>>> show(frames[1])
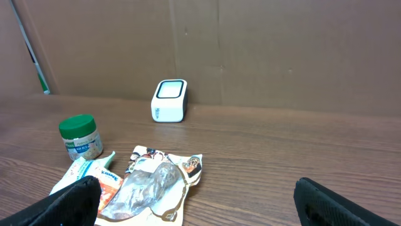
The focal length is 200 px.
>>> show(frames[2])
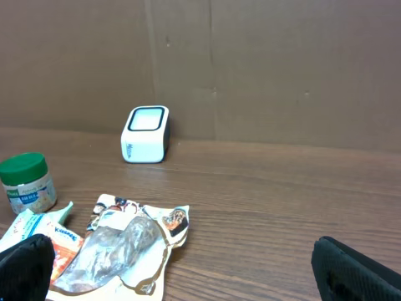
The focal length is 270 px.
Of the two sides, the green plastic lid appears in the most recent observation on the left.
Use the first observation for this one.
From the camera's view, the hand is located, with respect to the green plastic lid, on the right.
